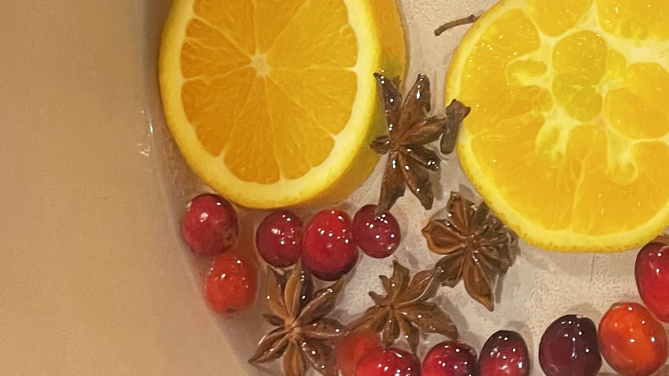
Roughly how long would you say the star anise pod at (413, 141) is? 3.0 cm
